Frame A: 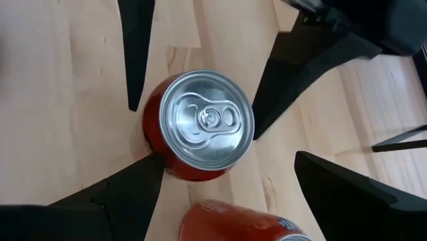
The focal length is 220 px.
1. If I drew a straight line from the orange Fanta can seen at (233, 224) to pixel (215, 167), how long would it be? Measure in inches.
2.6
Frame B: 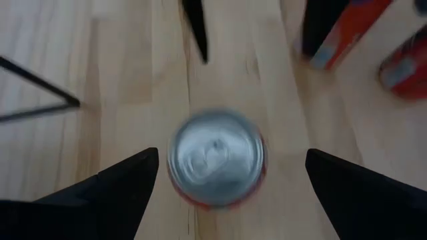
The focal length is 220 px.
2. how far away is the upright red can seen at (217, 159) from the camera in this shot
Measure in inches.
4.8
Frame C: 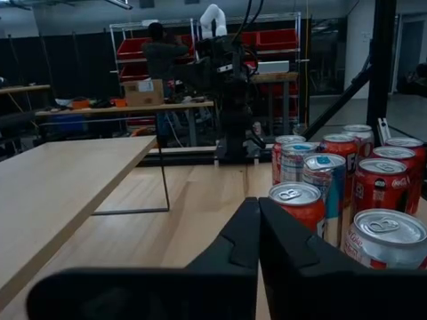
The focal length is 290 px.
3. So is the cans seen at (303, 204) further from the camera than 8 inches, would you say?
Yes.
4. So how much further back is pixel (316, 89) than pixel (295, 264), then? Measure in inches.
180.2
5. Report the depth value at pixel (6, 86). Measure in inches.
142.6
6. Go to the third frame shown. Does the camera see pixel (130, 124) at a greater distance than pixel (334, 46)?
No.
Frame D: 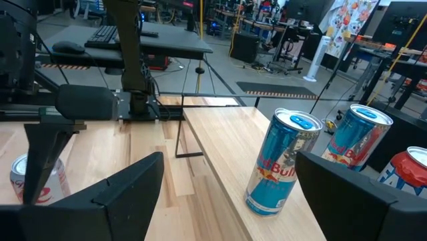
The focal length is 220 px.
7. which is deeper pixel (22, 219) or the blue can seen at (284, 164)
blue can seen at (284, 164)
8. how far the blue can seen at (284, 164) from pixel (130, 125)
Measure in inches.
20.9
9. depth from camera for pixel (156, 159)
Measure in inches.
3.8
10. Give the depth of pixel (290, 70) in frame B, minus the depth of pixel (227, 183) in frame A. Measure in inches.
1.4
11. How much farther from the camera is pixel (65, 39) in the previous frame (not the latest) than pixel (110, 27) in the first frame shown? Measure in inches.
162.5
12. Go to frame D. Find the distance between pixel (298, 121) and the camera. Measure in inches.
9.1
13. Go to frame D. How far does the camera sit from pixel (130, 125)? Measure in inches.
25.9
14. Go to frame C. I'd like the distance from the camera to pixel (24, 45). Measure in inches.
169.6
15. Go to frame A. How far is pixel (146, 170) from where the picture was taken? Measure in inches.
3.4
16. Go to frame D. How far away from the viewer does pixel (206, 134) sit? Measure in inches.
16.8
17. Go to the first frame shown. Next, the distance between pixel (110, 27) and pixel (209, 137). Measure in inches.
7.5
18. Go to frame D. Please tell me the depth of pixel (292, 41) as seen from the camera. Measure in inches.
176.8
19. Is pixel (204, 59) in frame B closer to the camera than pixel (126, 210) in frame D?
No.
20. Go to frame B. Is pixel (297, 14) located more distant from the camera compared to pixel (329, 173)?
Yes.
